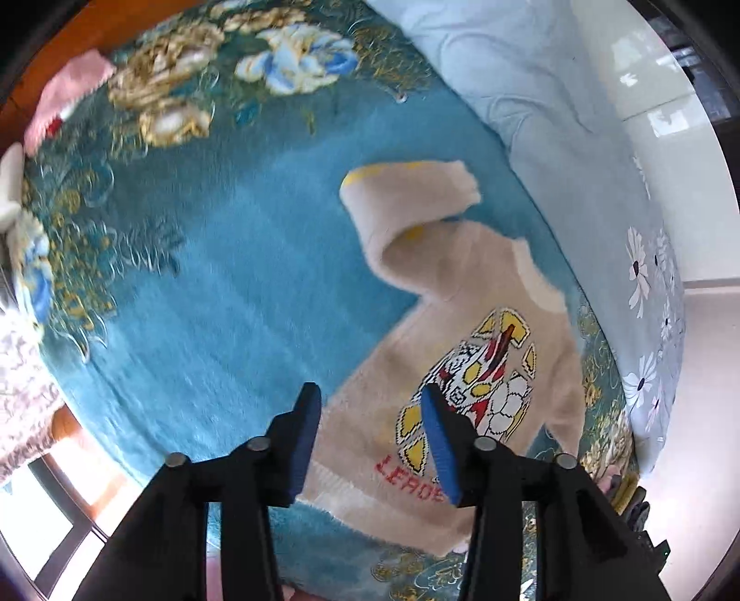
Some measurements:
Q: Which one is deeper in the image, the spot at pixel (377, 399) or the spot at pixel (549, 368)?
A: the spot at pixel (549, 368)
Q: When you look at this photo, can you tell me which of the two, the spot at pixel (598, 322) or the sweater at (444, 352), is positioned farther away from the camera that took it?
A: the spot at pixel (598, 322)
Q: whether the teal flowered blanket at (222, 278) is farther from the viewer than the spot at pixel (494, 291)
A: no
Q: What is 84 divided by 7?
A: 84 divided by 7 is 12.
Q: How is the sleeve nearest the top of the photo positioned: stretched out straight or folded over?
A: Folded over
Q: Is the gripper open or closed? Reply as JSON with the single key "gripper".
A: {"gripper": "open"}
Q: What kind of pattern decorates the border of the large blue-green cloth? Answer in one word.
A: Floral
